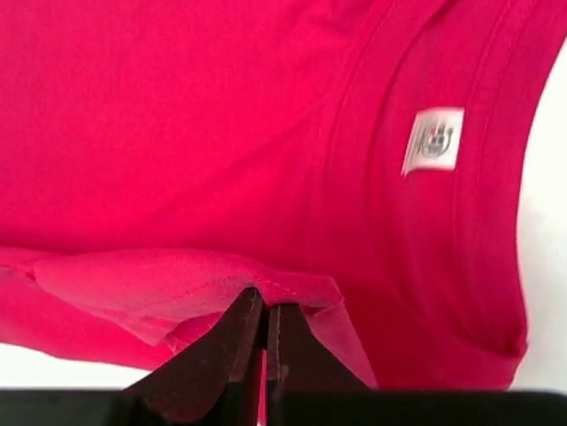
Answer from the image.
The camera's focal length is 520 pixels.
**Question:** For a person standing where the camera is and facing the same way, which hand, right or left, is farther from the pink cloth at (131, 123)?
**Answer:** Right

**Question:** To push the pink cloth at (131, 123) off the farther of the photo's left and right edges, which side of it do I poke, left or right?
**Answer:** Left

